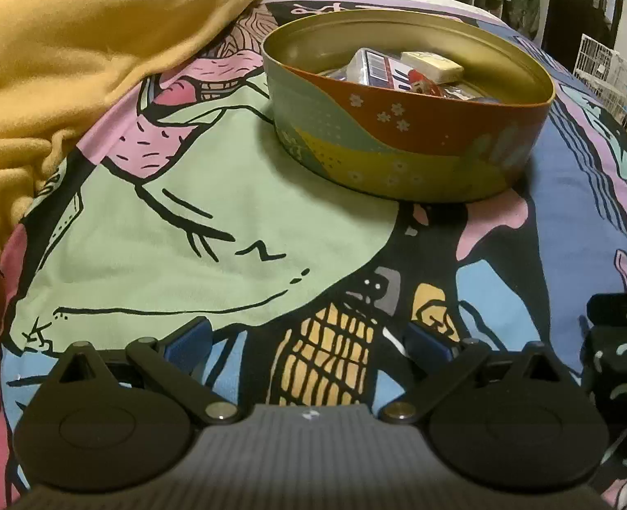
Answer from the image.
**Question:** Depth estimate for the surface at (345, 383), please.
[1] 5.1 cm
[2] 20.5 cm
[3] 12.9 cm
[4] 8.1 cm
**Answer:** [3] 12.9 cm

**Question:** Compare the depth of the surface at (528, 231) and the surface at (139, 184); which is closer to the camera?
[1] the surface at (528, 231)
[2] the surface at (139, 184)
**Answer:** [1] the surface at (528, 231)

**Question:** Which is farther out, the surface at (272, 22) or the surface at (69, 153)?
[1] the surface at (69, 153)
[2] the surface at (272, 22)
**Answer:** [2] the surface at (272, 22)

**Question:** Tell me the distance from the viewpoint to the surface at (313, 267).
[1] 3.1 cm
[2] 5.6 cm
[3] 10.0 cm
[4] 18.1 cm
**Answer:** [4] 18.1 cm

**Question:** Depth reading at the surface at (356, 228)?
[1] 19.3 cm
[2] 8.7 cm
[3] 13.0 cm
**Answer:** [1] 19.3 cm

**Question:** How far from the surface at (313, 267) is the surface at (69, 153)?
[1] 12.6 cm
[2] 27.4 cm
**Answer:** [2] 27.4 cm

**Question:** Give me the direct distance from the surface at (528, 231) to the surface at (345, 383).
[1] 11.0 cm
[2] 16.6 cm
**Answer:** [2] 16.6 cm

